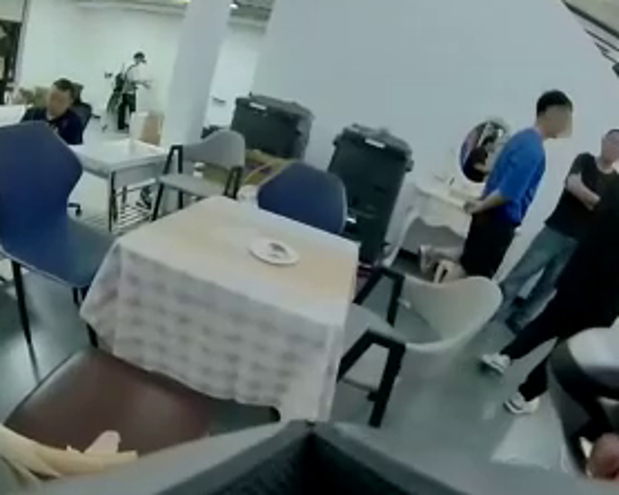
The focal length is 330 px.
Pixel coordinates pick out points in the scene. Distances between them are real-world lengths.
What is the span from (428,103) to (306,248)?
2.315 m

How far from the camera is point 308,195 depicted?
1.588 m

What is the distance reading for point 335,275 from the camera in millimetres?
1004

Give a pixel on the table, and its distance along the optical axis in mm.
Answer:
[228,304], 780 mm

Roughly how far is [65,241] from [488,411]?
84.61 inches

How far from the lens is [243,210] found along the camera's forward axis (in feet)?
4.203

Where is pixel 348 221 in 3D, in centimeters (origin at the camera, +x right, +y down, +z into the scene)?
(29.1, -19.3, 248.5)

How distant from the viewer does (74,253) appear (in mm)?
1052

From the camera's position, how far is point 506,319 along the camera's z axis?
102.92 inches

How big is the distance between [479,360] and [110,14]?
6.638 meters

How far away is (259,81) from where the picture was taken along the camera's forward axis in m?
2.991

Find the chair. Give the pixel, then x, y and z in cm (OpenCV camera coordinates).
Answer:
[105,400], at (-45.8, 34.1, 64.4)

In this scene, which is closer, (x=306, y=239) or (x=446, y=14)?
(x=306, y=239)

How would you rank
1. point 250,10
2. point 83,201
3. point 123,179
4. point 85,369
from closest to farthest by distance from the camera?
point 85,369 → point 123,179 → point 83,201 → point 250,10

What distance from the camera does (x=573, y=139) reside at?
2.523 m

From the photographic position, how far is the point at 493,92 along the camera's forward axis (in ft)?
8.492

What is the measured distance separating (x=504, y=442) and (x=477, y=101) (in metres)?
2.636

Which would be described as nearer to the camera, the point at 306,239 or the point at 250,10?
the point at 306,239

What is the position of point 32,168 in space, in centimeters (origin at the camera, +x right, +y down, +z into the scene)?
(-98.5, -28.8, 98.0)
